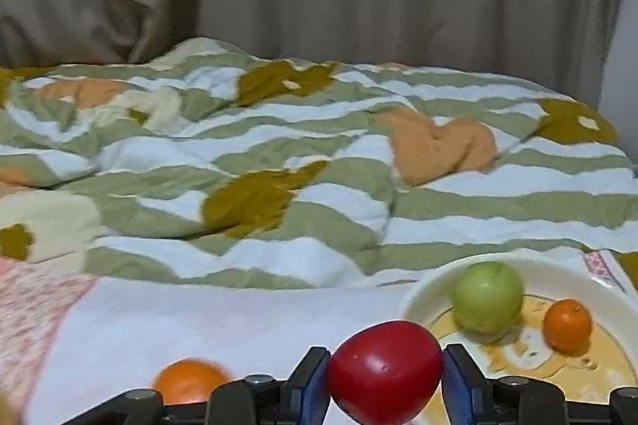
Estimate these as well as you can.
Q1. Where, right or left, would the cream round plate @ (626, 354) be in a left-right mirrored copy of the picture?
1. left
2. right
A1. 1

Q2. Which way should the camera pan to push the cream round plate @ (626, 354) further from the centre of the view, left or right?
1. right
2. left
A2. 2

